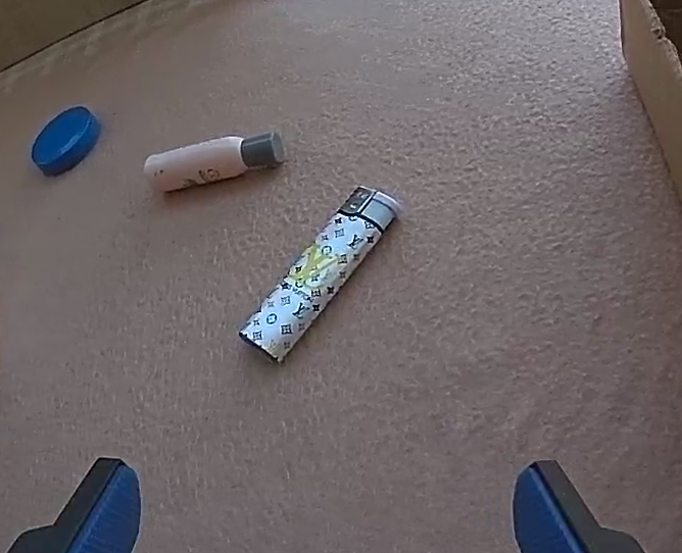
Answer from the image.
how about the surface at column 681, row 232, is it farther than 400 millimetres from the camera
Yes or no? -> no
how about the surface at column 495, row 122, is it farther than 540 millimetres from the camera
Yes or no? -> no
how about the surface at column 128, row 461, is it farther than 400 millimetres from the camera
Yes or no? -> no
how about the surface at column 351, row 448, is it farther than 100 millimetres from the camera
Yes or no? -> yes
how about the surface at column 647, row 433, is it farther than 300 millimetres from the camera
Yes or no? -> no
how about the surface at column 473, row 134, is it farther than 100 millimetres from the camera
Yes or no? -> yes
